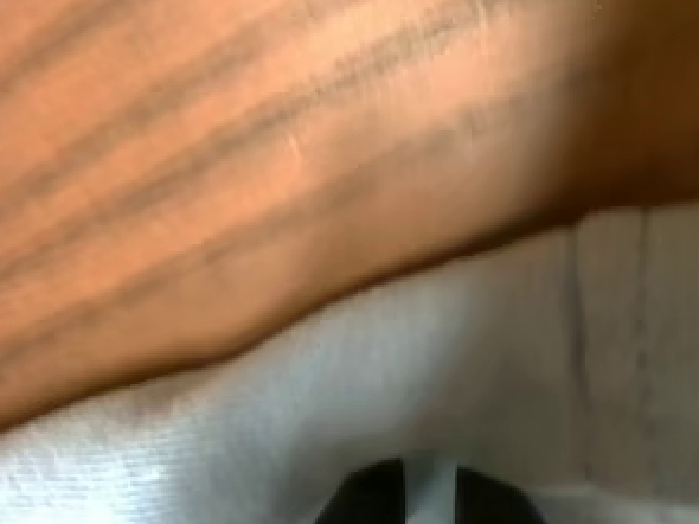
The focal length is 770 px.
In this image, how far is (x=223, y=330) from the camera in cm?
10.2

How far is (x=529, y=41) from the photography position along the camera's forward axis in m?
0.077

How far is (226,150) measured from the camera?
9.1 cm

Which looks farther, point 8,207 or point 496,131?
point 8,207

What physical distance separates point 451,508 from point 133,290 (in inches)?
1.92

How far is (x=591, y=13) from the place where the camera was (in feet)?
0.245

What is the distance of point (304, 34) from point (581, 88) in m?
0.031

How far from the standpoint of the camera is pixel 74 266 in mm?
104

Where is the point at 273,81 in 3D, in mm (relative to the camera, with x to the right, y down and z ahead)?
(-8, -20, 87)

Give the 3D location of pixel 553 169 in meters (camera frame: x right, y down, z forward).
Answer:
(0.022, -0.010, 0.082)

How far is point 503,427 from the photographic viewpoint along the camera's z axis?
0.090 metres

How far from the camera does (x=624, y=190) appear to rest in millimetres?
81

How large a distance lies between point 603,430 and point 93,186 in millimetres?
68

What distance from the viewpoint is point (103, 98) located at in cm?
9.3

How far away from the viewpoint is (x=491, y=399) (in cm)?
8.9

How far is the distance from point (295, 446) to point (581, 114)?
53mm

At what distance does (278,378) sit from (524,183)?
39 mm

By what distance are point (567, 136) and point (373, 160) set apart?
22 millimetres

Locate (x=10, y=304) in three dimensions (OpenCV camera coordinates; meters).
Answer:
(-0.045, 0.006, 0.109)
